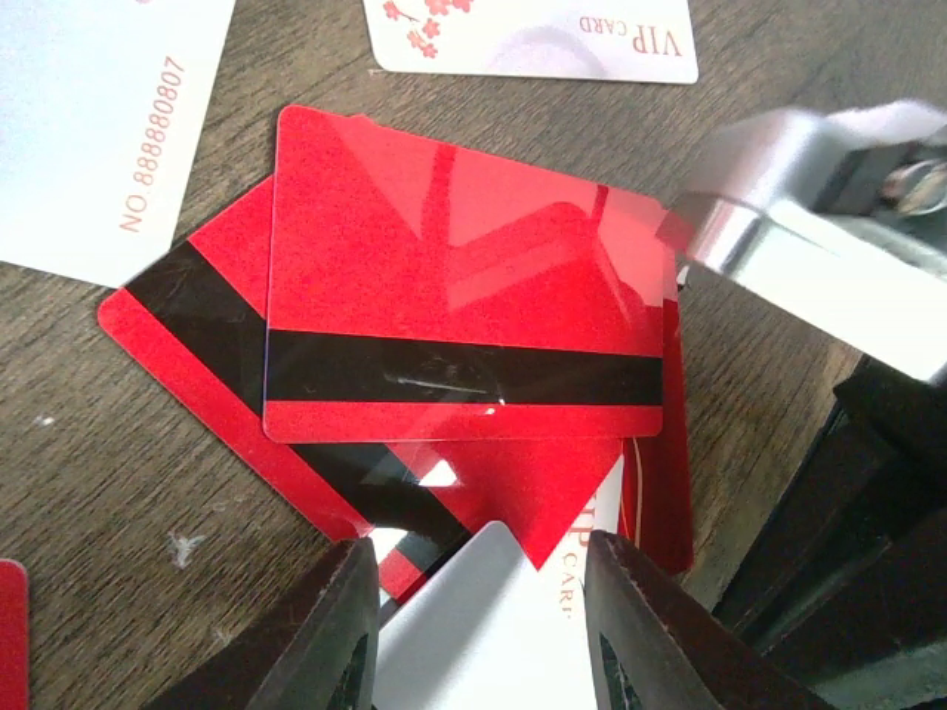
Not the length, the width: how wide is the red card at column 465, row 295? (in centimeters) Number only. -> 5.4
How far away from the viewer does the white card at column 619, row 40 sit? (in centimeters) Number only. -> 13.0
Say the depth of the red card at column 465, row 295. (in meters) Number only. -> 0.108
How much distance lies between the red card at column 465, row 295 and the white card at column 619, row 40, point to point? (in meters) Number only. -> 0.073
